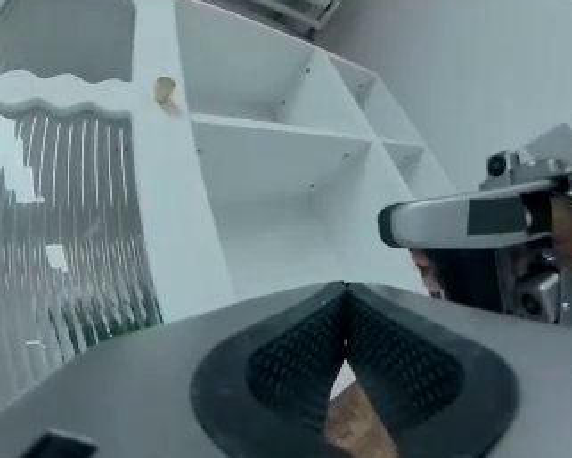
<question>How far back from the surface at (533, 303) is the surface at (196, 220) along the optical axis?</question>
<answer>9.9 cm</answer>
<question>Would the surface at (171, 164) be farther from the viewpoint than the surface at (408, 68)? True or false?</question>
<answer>false</answer>
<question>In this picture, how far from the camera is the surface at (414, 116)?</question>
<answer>98.3 cm</answer>
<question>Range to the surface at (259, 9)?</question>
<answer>115.2 cm</answer>
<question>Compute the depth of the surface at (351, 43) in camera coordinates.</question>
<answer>115.6 cm</answer>
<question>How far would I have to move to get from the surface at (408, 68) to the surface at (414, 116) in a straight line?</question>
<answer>23.0 cm</answer>
